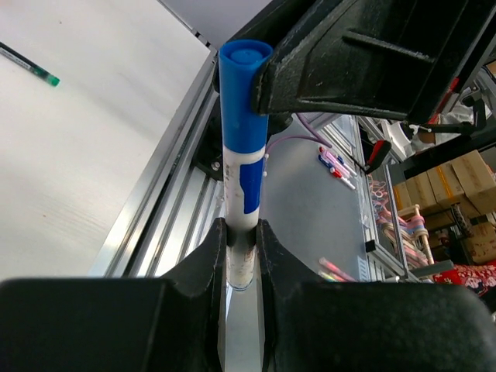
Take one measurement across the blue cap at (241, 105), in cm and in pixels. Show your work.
True span: about 3.4 cm
Edge pixels: (239, 153), (246, 40)
Span in the image = sqrt((246 - 239)^2 + (153 - 40)^2) = 113 px
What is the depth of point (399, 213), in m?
2.41
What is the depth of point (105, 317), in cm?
3.2
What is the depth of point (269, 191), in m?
0.56
